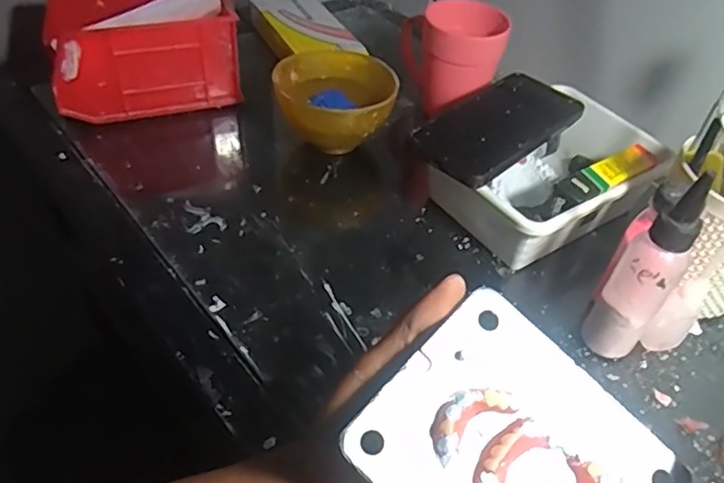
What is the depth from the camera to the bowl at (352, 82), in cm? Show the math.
Opposite edges: (272, 87), (399, 87)
True size across the line of sight ≈ 11.9 cm
Size in the image = 399 - 272 = 127 px
Focal length ≈ 600 px
Distance from the camera = focal length * true size / size in the image = 600 * 11.9 / 127 = 56.2 cm
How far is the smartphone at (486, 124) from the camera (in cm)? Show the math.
Opposite edges: (435, 167), (554, 87)
True size across the line of sight ≈ 11.9 cm
Size in the image = sqrt((554 - 435)^2 + (167 - 87)^2) = 143 px
Distance from the camera = focal length * true size / size in the image = 600 * 11.9 / 143 = 49.9 cm
